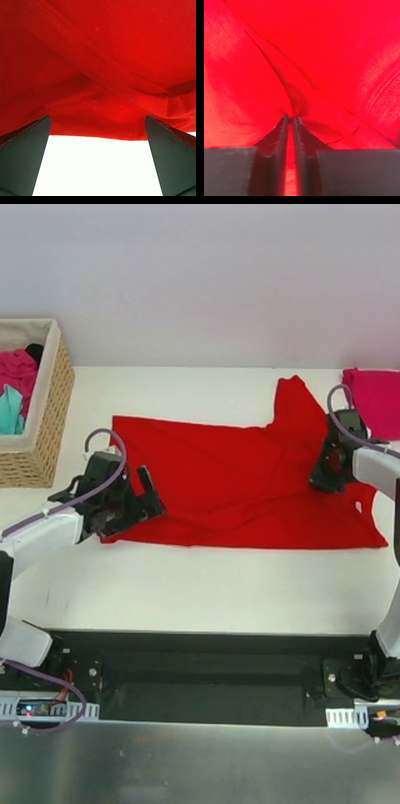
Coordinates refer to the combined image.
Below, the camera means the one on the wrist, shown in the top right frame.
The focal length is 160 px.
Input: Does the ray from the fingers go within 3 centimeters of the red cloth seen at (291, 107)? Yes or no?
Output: yes
